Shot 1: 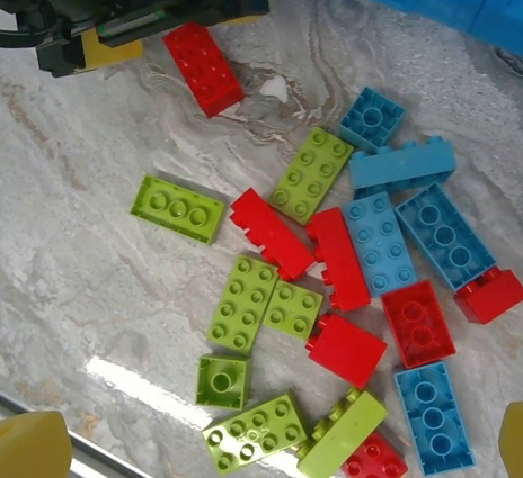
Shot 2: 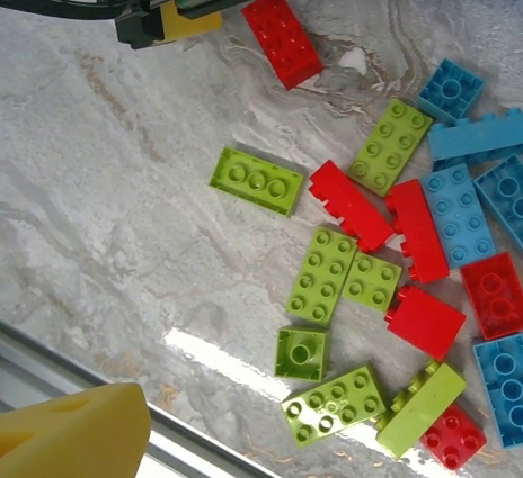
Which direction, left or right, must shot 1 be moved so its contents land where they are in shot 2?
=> right
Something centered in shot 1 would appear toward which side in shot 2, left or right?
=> right
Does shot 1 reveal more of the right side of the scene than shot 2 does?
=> yes
